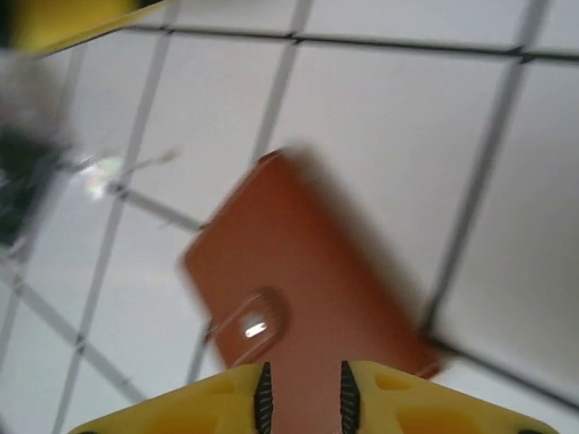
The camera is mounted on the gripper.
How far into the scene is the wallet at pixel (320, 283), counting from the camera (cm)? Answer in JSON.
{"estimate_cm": 16.2}
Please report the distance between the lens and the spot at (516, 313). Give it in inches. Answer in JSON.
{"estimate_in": 5.5}
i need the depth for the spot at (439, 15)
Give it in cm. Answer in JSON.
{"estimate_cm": 16.6}
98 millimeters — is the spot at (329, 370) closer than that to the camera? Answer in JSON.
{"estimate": false}
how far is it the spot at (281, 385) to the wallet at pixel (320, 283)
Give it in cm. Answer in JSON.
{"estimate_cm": 4.3}
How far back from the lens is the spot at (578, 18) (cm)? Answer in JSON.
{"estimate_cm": 13.8}
